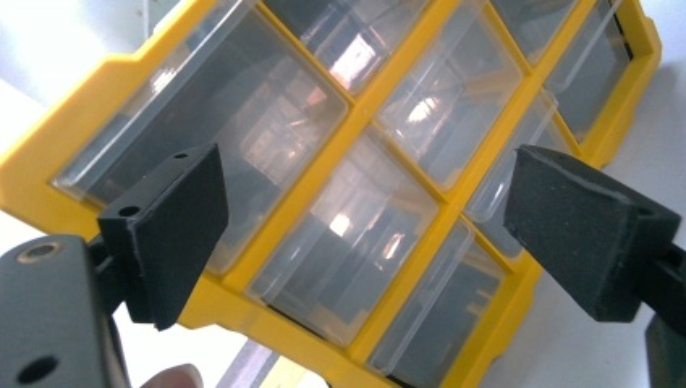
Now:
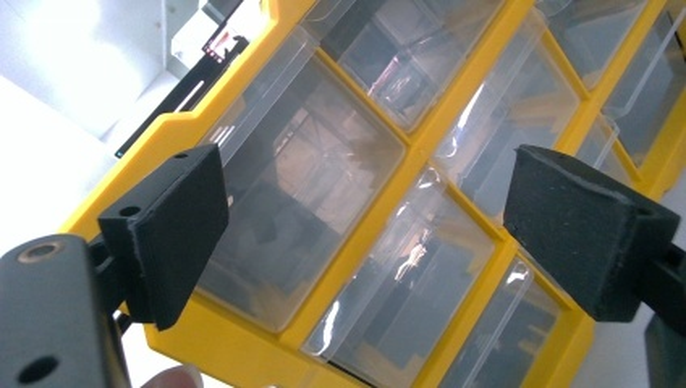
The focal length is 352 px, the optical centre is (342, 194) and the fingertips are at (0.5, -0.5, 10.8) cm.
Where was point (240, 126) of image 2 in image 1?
[179, 70]
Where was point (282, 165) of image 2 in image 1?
[223, 115]
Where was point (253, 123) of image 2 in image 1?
[192, 68]
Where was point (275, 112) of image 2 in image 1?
[216, 59]
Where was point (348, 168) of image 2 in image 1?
[289, 124]
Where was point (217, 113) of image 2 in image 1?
[159, 57]
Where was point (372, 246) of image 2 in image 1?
[314, 201]
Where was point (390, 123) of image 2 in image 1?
[334, 82]
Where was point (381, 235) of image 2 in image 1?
[322, 191]
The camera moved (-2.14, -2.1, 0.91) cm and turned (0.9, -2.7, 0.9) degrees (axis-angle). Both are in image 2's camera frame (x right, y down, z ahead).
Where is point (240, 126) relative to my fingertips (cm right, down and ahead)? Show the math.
Match in image 1: (179, 70)
Lens distortion: small
With the camera's turn undone = (179, 70) rotated by (-0.9, 2.7, -0.9) degrees = (198, 81)
Parallax in y = 81 − 126 = -45 px
Pixels from centre = 81 − 194 = -113 px
Depth = (focal length × move down − pixels from centre × move ahead) / parallax = (352 × (-2.1) − (-113) × 0.91) / (-45) = (-739.2 − (-102.83)) / (-45) = -636.37 / (-45) = 14.1 cm
Right of the camera = (x − centre x) × depth / focal length = (240 − 342) × 14.1 / 352 = -4.1 cm
Down from the camera = (y − centre y) × depth / focal length = (126 − 194) × 14.1 / 352 = -2.7 cm
From the fingertips = (right, down, depth) − fingertips = (-4.1, -2.7, 14.1) − (0.5, -0.5, 10.8) = (-4.6, -2.2, 3.3) cm
Between the fingers? no
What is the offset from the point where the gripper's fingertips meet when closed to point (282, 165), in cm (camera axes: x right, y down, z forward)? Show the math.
Match in image 1: (223, 115)
Lens distortion: small
With the camera's turn undone = (223, 115) rotated by (-0.9, 2.7, -0.9) degrees = (240, 124)
Parallax in x = 240 − 282 = -42 px
Pixels from centre = 240 − 342 = -102 px
Depth = (focal length × move right − pixels from centre × move ahead) / parallax = (352 × (-2.14) − (-102) × 0.91) / (-42) = (-753.28 − (-92.82)) / (-42) = -660.46 / (-42) = 15.7 cm
Right of the camera = (x − centre x) × depth / focal length = (282 − 342) × 15.7 / 352 = -2.7 cm
Down from the camera = (y − centre y) × depth / focal length = (165 − 194) × 15.7 / 352 = -1.3 cm
From the fingertips = (right, down, depth) − fingertips = (-2.7, -1.3, 15.7) − (0.5, -0.5, 10.8) = (-3.2, -0.8, 4.9) cm
Between the fingers? no
